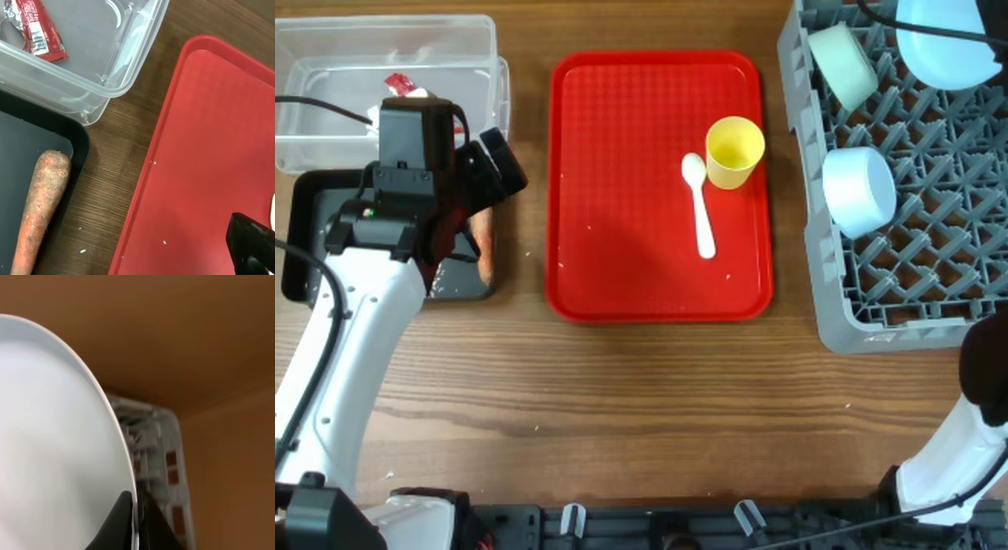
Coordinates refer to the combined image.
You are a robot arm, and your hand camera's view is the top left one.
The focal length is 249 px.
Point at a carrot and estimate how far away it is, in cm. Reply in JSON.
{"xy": [40, 202], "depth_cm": 22.6}
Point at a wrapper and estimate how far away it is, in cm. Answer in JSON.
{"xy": [36, 27], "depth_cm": 26.9}
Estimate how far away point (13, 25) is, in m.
0.280
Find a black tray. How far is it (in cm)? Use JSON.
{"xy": [17, 130], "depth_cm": 26.1}
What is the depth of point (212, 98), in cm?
33.4
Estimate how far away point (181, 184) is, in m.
0.298
